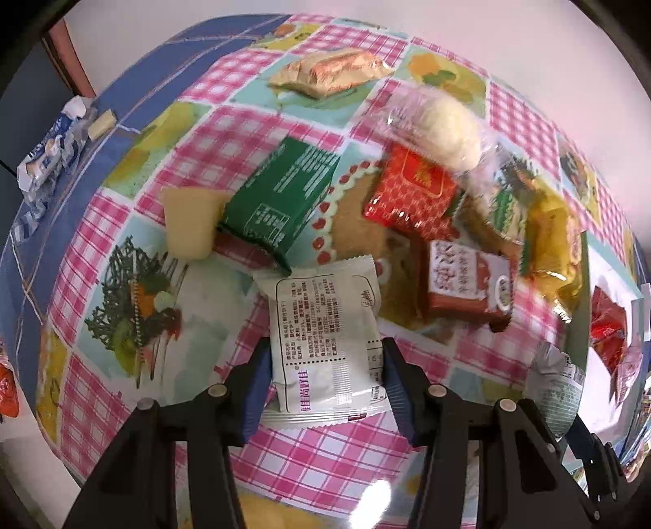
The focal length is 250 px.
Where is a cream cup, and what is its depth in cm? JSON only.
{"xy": [187, 228], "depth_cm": 11.8}
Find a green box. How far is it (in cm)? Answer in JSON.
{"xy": [281, 200], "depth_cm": 12.5}
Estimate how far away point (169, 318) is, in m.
0.131
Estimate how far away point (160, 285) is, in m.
0.135
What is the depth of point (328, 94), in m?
0.171
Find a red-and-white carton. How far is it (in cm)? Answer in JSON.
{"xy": [468, 281], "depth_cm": 12.2}
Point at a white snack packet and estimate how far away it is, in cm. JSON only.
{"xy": [328, 346], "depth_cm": 10.5}
